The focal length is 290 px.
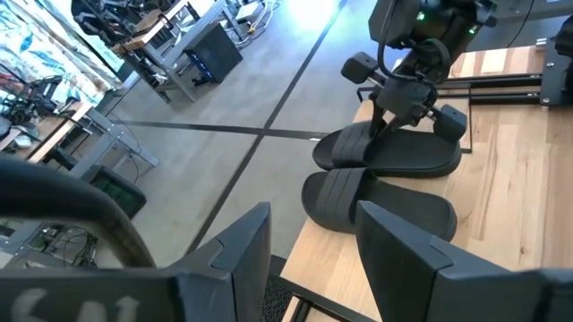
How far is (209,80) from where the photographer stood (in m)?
3.369

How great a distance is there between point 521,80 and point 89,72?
534.9 centimetres

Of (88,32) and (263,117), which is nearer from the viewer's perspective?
(263,117)

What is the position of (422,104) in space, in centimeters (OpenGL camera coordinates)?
(16.8, 7.5, -36.4)

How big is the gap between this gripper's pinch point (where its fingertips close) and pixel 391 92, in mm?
324

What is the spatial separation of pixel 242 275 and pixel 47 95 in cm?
313.2

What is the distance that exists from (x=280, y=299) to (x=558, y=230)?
0.448 meters

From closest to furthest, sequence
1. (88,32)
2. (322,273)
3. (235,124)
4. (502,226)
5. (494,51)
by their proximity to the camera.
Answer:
(322,273)
(502,226)
(494,51)
(235,124)
(88,32)

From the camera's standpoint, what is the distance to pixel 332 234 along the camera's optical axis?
458 mm

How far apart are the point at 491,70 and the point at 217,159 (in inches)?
82.03

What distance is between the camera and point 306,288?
1.374ft

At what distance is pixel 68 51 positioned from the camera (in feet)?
13.732

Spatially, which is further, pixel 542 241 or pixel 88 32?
pixel 88 32

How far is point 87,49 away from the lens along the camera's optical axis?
4255 mm

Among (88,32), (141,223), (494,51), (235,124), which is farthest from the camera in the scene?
(88,32)

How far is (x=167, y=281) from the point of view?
34 millimetres

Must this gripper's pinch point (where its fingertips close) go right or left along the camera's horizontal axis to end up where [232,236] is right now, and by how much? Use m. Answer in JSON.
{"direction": "left", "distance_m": 0.025}

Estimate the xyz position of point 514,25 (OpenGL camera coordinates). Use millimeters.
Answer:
(1382, 849, -1755)

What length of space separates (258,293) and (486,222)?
21.94 inches

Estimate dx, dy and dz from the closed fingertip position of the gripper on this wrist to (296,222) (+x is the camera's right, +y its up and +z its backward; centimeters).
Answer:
(3.8, -32.6, -160.7)

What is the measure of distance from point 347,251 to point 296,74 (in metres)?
2.469

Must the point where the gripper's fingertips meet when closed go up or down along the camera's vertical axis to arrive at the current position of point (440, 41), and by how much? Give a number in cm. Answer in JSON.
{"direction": "up", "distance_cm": 16.5}

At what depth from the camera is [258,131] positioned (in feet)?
7.971

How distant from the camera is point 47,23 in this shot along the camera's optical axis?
12.796ft

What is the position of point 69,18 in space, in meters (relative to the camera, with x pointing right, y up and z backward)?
(-3.080, 2.049, -4.027)

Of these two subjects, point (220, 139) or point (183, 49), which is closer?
point (220, 139)

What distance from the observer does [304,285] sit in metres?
0.430
